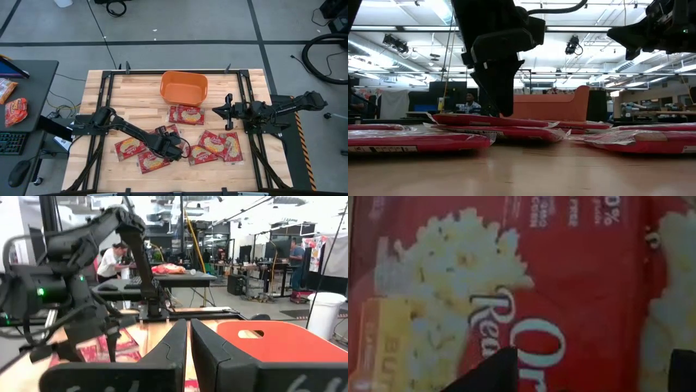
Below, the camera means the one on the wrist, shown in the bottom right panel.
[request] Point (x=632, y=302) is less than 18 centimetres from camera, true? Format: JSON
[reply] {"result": true}
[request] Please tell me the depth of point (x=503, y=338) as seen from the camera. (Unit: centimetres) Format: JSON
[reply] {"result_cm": 12.6}
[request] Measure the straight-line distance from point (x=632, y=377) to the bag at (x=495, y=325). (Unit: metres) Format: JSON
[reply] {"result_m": 0.044}
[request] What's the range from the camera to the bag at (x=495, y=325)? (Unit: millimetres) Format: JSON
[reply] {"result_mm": 128}
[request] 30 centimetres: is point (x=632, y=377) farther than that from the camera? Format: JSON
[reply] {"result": false}
